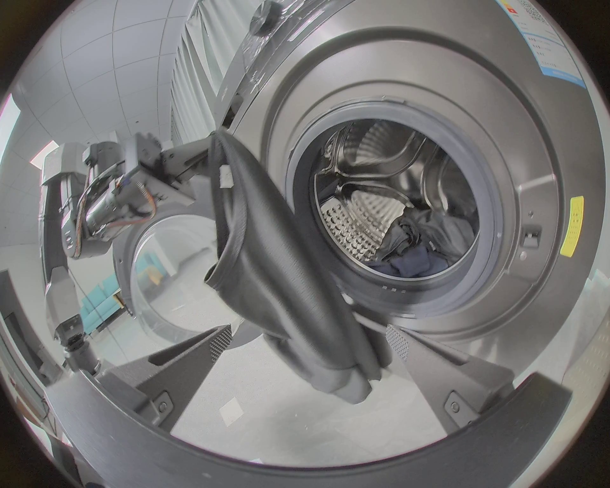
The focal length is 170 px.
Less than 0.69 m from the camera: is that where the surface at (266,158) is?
yes
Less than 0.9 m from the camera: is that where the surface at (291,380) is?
yes
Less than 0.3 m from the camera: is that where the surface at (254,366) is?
no
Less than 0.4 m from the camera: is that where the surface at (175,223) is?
yes
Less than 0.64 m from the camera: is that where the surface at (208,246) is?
yes
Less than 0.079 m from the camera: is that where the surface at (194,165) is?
no
